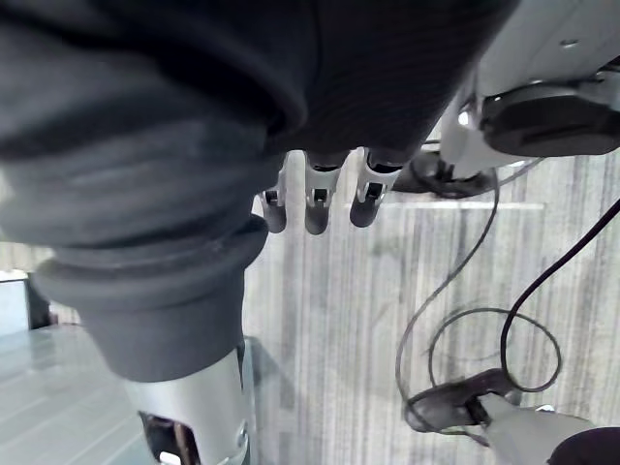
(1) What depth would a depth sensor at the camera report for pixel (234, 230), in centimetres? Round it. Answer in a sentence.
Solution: I'd estimate 7 centimetres.
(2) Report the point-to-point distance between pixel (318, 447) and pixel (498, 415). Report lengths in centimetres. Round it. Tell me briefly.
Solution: 37 centimetres or so.
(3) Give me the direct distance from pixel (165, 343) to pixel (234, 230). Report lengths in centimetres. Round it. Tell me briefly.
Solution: Estimated: 3 centimetres.
